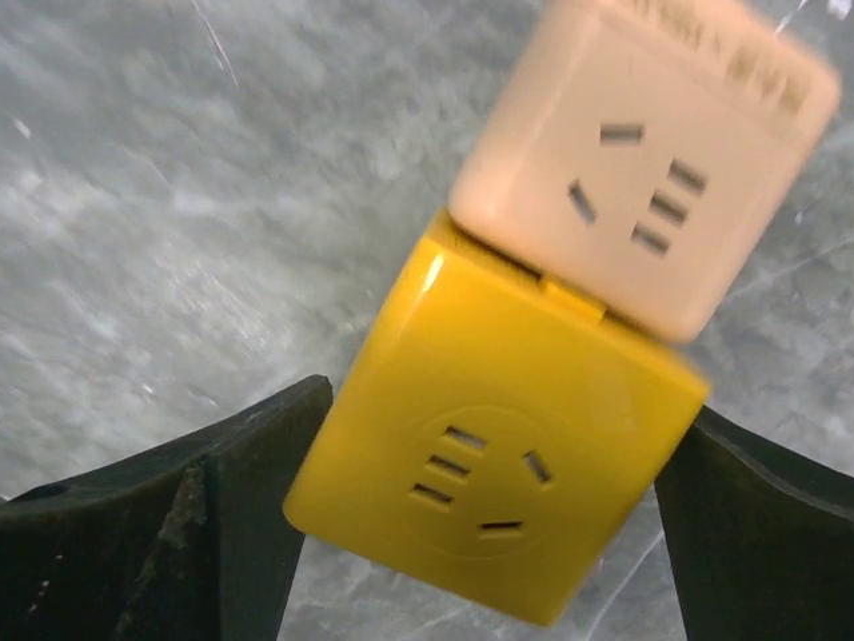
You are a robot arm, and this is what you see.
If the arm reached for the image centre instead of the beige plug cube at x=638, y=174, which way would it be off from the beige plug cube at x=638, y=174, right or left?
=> left
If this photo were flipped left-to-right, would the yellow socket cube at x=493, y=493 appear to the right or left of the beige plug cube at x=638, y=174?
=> right
